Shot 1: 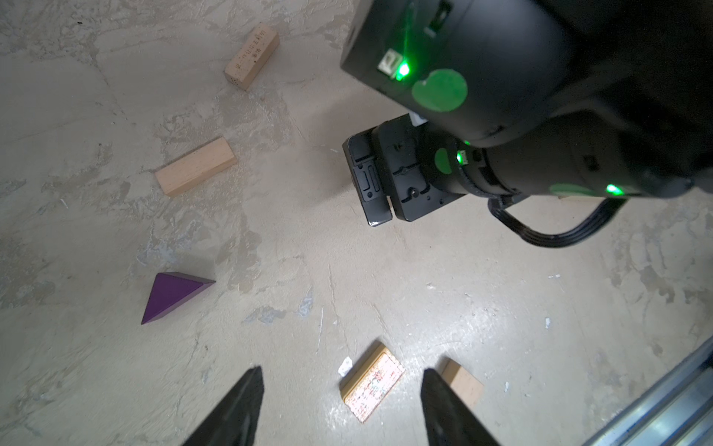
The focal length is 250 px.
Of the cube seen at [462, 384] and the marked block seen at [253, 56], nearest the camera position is the cube.
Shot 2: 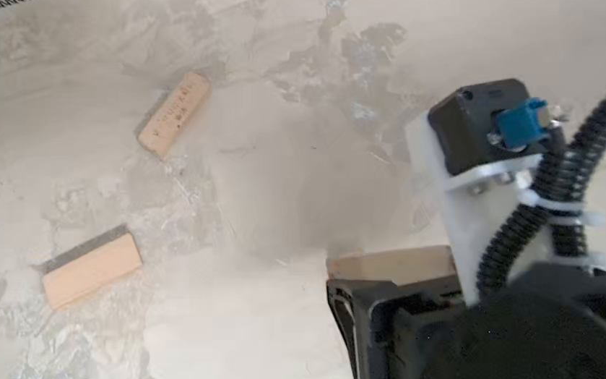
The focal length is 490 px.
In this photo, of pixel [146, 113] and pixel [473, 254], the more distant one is pixel [146, 113].
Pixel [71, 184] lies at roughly 37.8 cm from the camera.
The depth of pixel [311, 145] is 42.6 cm.
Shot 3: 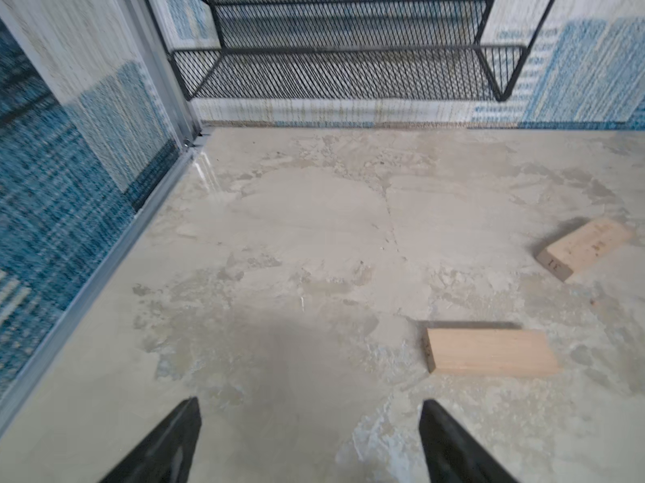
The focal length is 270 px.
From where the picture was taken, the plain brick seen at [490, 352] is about 18.3 cm away.
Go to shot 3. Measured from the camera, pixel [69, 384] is 19.2 cm away.
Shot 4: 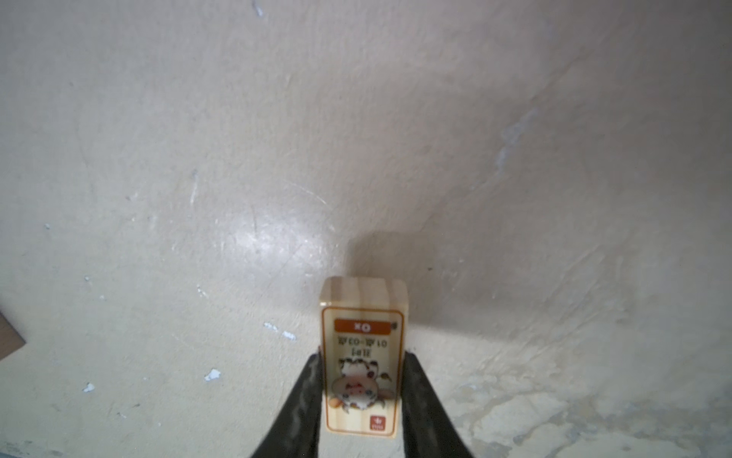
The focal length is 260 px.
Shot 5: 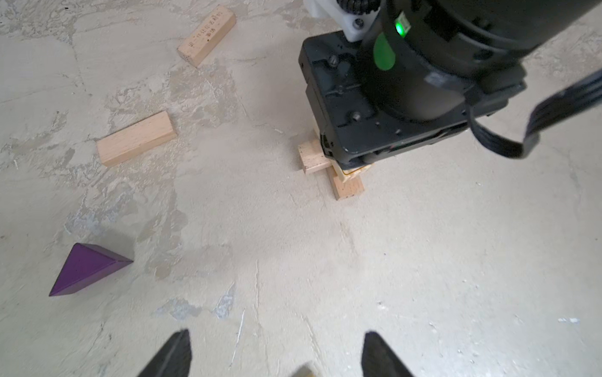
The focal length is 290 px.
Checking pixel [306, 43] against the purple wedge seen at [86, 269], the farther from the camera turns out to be the purple wedge seen at [86, 269].
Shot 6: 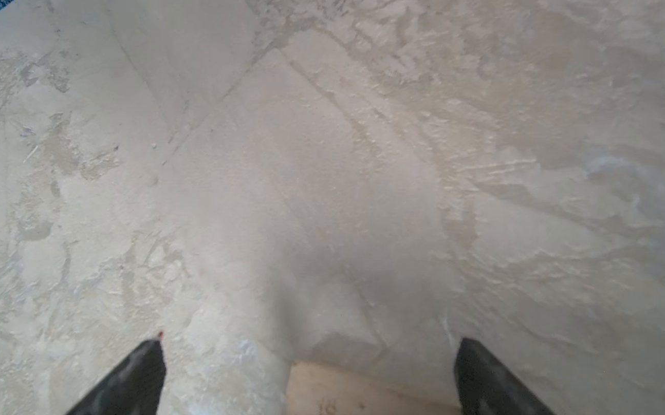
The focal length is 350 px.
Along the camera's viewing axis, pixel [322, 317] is 13.2 cm out.
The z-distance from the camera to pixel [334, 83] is 16.7 cm.
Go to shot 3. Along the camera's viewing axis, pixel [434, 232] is 26.5 cm out.
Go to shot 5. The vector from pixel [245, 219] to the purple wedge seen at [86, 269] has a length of 13.4 cm.
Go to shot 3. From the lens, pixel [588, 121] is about 38.7 cm away.
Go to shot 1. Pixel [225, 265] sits 25.4 cm from the camera.
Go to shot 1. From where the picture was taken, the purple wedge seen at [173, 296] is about 21.7 cm away.
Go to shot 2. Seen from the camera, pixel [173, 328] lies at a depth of 37.1 cm.
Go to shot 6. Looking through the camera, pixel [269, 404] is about 12.6 cm away.
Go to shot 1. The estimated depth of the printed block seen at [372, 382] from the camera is 23.4 cm.
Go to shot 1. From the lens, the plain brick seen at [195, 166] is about 25.5 cm away.
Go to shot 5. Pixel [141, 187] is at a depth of 27.7 cm.
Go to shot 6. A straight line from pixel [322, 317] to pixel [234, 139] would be 9.0 cm long.
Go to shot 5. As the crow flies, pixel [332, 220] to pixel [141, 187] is 19.0 cm.
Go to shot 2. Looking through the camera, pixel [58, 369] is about 34.7 cm away.
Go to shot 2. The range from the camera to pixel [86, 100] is 39.7 cm.
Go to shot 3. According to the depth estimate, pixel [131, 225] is 35.1 cm from the camera.
